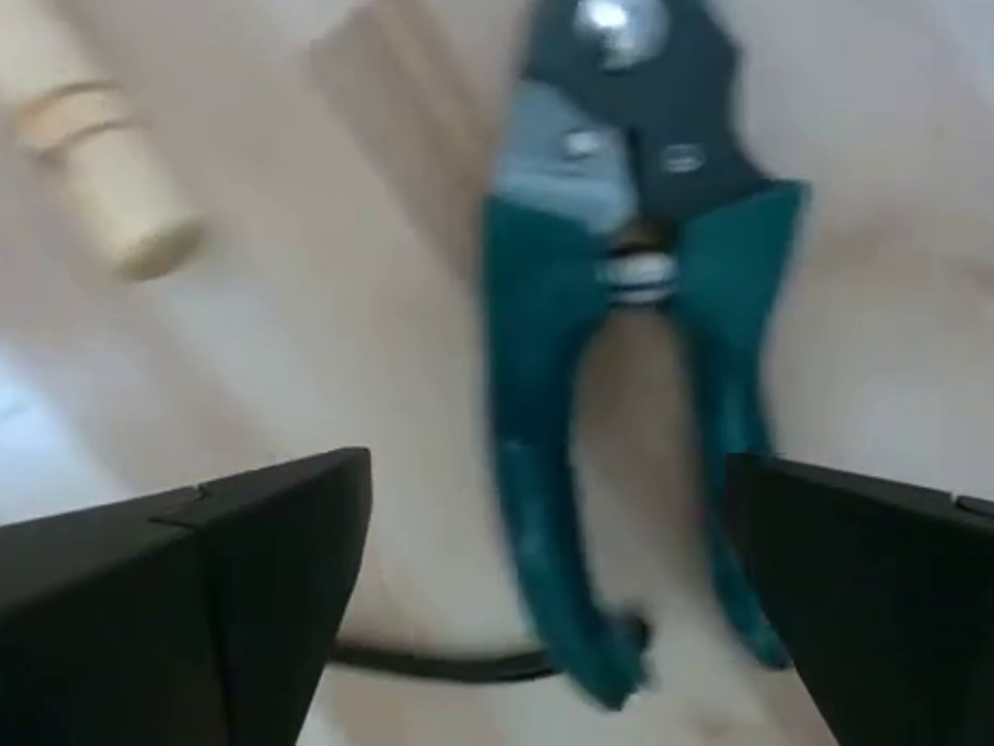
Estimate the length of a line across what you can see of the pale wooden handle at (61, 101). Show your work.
Real size ≈ 1.6 cm
Endpoints: (16, 135), (101, 72)
Apparent size = sqrt((101 - 16)^2 + (135 - 72)^2) = 106 px
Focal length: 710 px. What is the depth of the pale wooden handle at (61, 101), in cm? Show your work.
Depth = focal length * real size / apparent size = 710 * 1.6 / 106 = 10.7 cm
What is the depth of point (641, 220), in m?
0.106
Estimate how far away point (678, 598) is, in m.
0.145
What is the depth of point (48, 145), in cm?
10.3
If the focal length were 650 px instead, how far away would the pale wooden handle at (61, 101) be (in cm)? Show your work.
Depth = focal length * real size / apparent size = 650 * 1.6 / 106 = 9.8 cm
